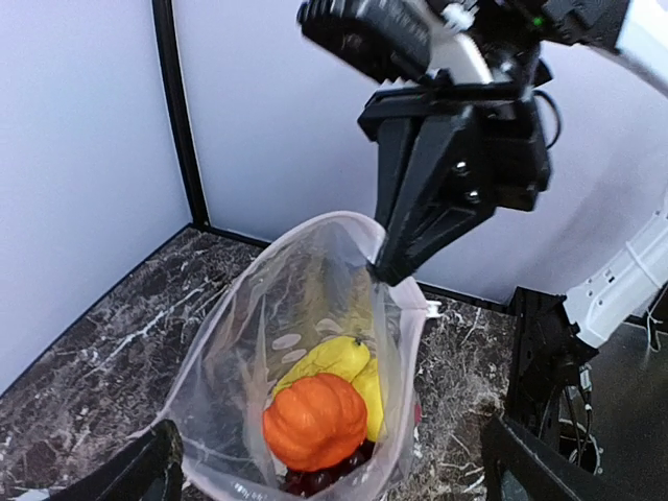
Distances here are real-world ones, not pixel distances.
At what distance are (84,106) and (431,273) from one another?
0.714 meters

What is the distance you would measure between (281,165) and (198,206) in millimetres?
267

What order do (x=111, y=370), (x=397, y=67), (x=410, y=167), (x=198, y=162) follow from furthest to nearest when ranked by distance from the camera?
(x=198, y=162) → (x=111, y=370) → (x=410, y=167) → (x=397, y=67)

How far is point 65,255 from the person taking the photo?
0.531 meters

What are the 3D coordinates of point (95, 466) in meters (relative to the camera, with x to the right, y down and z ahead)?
(-0.301, 0.280, 0.343)

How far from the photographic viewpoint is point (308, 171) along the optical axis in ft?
2.150

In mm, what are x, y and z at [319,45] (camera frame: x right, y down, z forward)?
(-2, -86, 133)

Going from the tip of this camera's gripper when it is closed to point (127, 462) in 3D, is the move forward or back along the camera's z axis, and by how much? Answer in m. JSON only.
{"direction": "back", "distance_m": 0.027}

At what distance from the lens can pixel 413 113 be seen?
0.164 meters

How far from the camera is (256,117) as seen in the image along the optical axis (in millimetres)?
638

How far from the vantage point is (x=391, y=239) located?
158 mm

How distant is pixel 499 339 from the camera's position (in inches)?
19.77

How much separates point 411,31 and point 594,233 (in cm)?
54.2

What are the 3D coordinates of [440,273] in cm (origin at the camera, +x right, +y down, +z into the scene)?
(21.8, 4.1, 65.1)

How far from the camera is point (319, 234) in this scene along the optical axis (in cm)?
17.3

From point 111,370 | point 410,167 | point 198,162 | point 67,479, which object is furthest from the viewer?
point 198,162

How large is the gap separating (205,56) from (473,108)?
2.081 ft

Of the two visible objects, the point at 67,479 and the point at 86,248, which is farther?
the point at 86,248

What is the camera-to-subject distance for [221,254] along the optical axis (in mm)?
699

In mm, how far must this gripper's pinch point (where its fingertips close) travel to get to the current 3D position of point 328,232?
103

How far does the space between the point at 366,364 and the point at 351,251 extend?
15.2 centimetres

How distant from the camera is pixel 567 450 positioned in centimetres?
34.0

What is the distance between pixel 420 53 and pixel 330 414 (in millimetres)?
215

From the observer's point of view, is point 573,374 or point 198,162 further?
point 198,162

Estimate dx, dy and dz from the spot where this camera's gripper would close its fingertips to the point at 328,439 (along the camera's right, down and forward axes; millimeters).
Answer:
(0, 76, 132)

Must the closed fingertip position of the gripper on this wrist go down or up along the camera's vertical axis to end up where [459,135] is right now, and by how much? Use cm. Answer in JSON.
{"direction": "up", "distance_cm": 10.6}

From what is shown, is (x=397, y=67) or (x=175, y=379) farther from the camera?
(x=175, y=379)
